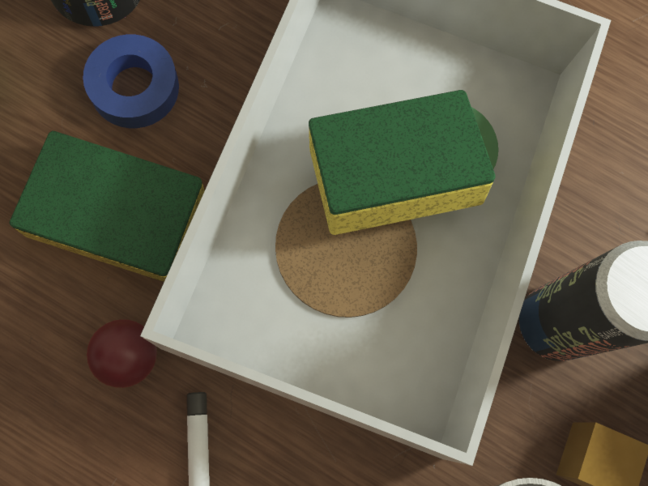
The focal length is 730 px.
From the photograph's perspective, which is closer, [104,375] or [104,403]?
[104,375]

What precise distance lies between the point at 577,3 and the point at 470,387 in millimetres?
316

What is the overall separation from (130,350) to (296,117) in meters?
0.20

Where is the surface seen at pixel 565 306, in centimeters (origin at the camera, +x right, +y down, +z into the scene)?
(13.9, 3.6, 41.9)

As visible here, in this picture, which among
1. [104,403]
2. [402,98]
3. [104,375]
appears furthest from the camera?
[402,98]

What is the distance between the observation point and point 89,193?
0.48 meters

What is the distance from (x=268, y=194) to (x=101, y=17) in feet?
0.58

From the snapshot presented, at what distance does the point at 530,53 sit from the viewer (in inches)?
21.16

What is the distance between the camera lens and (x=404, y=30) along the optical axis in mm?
550

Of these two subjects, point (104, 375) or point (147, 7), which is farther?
point (147, 7)

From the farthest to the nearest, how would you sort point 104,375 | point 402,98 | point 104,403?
1. point 402,98
2. point 104,403
3. point 104,375

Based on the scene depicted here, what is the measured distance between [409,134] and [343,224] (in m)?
0.07

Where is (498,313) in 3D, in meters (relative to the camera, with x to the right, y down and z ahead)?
(0.109, 0.044, 0.457)

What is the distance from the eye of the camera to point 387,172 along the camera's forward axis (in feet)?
1.49

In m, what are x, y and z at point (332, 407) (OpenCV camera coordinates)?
(0.005, 0.093, 0.410)

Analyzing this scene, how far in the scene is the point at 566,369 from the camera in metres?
0.50

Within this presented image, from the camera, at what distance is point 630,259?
0.38 metres

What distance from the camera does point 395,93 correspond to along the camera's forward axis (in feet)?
1.76

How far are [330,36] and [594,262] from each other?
0.862 feet

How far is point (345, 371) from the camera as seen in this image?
48.7 cm

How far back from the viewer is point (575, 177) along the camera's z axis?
53.4cm

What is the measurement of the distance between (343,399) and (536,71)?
283 mm

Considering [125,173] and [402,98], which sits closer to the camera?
[125,173]
